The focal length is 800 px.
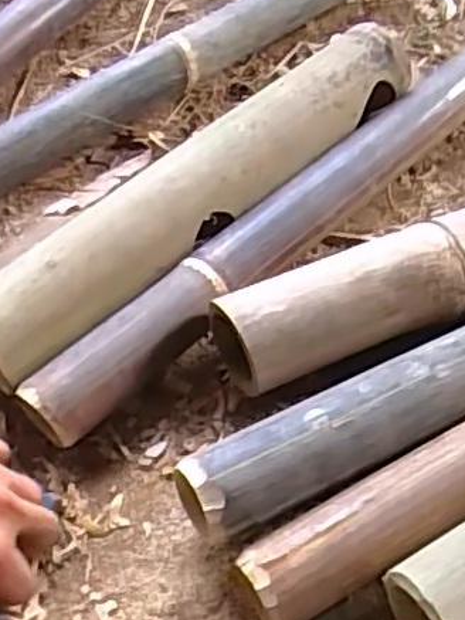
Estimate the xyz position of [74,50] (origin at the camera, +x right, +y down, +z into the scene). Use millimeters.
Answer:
(-176, -289, 885)

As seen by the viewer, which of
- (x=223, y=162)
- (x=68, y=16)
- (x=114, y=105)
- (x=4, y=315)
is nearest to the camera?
(x=4, y=315)

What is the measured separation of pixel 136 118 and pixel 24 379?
0.350 m

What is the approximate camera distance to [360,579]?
0.504 m

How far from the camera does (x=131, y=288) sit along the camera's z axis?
0.623 metres

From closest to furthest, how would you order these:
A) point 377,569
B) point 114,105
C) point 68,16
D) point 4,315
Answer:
point 377,569 → point 4,315 → point 114,105 → point 68,16

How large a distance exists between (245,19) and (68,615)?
0.611 m

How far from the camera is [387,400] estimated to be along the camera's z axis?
0.552 metres

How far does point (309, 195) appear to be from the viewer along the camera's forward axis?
0.681 metres

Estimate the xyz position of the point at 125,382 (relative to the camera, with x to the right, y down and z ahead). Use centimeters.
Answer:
(-7.9, 5.3, 58.5)

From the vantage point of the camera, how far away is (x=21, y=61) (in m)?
0.850

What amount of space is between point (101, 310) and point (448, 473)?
0.918ft

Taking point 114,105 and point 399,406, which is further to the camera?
point 114,105

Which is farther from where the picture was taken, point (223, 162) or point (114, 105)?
point (114, 105)

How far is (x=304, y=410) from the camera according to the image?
0.547m

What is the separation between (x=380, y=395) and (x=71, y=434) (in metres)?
0.222

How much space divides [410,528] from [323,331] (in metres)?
0.146

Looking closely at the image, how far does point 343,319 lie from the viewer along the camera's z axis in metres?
0.576

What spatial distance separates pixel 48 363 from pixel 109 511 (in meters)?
0.116

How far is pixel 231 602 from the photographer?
534 millimetres

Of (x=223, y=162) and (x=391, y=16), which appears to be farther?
(x=391, y=16)

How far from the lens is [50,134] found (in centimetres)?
74.9

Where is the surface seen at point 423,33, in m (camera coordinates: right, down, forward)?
(0.223, -0.323, 0.932)
